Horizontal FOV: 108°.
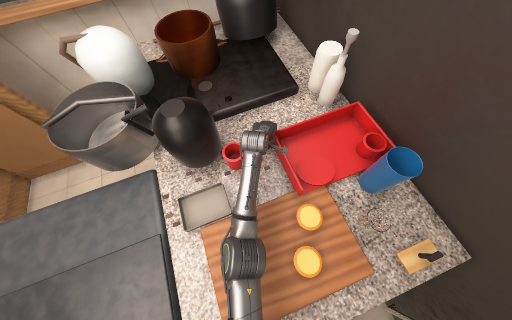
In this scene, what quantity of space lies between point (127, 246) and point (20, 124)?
1.395 meters

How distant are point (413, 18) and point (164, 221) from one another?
1.062 metres

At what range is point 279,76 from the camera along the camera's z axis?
0.939 metres

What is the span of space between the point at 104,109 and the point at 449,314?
173.4 cm

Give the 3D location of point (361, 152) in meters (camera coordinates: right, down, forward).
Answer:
(0.416, -0.030, 0.743)

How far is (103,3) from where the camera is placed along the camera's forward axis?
130.5cm

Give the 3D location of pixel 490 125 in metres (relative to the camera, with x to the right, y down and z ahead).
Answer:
(0.578, -0.085, 0.464)

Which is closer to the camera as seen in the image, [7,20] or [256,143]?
[256,143]

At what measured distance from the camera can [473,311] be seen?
2.237 feet

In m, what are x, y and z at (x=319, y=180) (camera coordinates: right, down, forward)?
(0.241, 0.078, 0.714)

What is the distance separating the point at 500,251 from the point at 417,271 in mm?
214

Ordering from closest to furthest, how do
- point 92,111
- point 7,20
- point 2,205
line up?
point 92,111 → point 7,20 → point 2,205

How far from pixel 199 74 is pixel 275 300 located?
0.993 m

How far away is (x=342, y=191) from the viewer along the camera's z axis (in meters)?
0.728

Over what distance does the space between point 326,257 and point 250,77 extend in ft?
2.772

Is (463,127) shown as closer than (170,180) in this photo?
Yes

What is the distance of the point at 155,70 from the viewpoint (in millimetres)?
1036

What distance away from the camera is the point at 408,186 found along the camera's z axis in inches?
28.52

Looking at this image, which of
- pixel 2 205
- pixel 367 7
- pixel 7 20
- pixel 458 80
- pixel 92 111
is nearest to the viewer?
pixel 458 80

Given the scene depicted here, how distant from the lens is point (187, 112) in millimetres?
593

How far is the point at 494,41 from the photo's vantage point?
1.347 feet

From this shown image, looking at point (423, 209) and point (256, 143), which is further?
point (423, 209)

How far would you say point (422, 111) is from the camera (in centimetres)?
60.5
